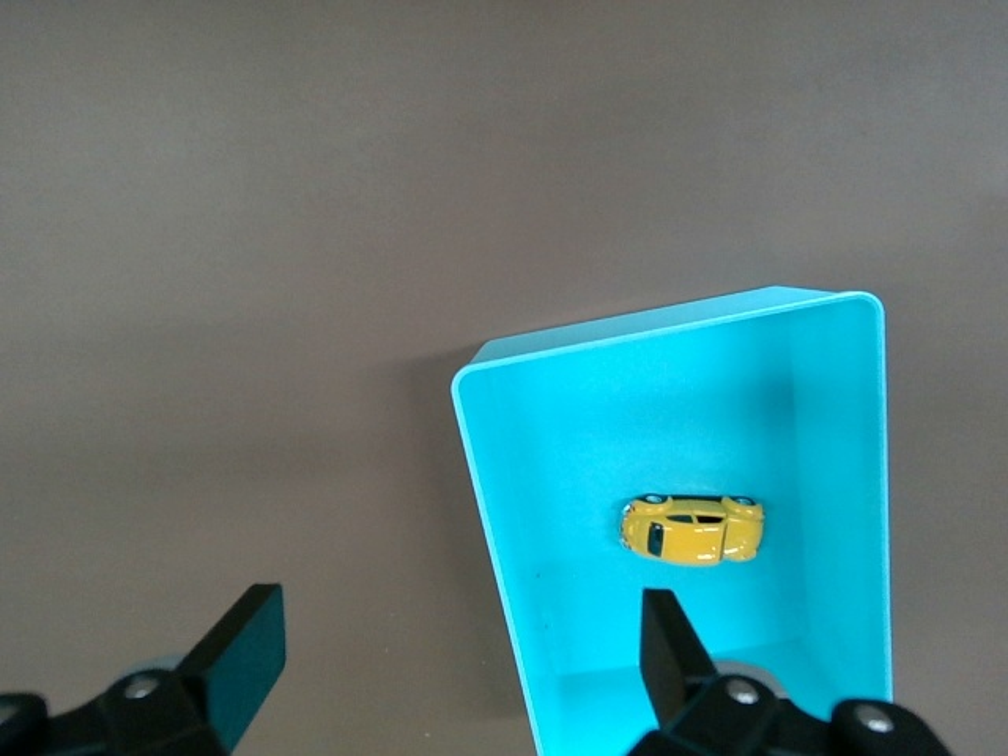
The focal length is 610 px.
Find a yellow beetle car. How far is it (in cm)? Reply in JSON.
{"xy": [701, 531], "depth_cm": 44.3}
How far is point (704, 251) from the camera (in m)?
0.418
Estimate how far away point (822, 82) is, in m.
0.388
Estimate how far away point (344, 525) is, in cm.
48.0
